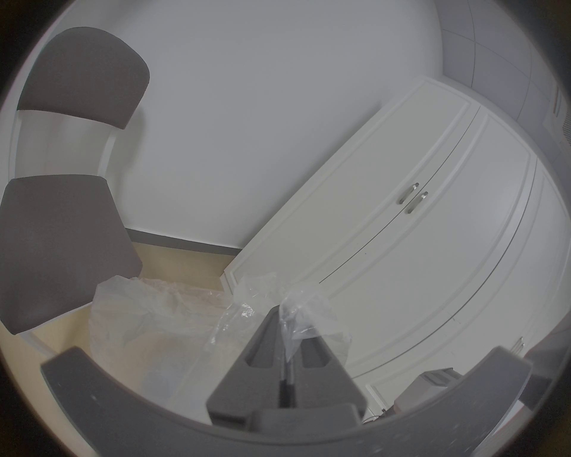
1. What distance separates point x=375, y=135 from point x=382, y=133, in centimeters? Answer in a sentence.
They're about 3.5 cm apart.
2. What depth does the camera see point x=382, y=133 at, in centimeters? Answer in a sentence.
The depth is 54.2 cm.
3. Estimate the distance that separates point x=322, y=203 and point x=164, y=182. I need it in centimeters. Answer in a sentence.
My estimate is 70.1 cm.
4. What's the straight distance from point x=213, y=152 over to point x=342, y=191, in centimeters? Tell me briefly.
Around 57.0 cm, point to point.
